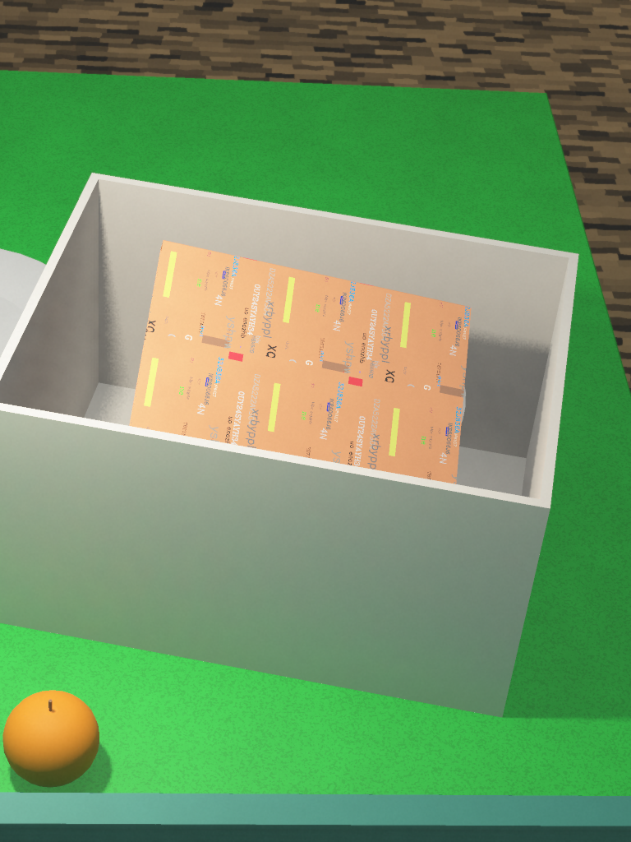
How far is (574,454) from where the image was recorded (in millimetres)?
1588

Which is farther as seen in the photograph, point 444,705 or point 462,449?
point 462,449

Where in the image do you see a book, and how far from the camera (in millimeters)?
(302, 364), 1323 millimeters

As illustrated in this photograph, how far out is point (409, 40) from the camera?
141.90 inches

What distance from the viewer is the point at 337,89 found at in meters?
2.019

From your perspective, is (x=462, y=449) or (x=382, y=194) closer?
(x=462, y=449)

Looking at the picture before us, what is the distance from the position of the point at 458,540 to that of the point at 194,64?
7.797 feet

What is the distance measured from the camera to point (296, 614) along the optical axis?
4.340 ft

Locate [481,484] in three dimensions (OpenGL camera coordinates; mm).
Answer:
(142, -55, -1544)

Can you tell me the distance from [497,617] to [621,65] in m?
2.508

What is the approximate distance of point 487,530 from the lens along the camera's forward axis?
1.235 m

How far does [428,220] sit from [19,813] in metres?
1.016

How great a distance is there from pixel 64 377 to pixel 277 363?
0.753 ft

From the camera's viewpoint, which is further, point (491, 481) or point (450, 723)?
point (491, 481)

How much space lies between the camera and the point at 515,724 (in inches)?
53.25

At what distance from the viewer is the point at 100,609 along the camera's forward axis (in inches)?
53.43

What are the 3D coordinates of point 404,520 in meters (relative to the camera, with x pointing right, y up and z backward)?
(0.062, -0.069, -1.242)

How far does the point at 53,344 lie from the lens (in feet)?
4.618
